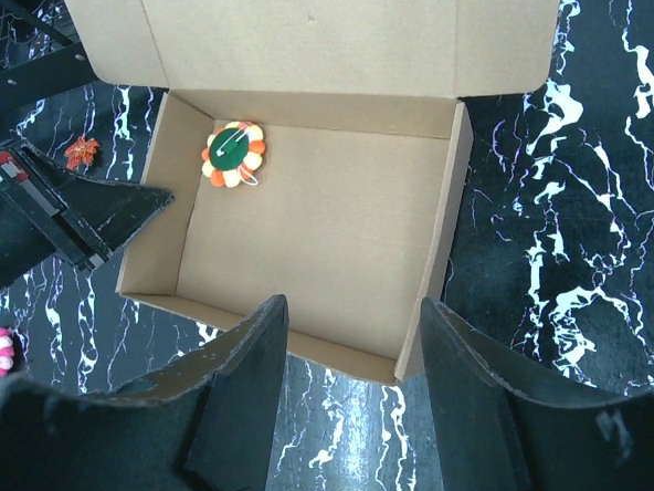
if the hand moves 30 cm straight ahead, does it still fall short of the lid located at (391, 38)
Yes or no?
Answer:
No
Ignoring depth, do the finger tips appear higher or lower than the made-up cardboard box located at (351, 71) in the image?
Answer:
Lower
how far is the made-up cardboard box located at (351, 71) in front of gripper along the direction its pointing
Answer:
200 mm
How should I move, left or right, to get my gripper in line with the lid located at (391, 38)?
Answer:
Right
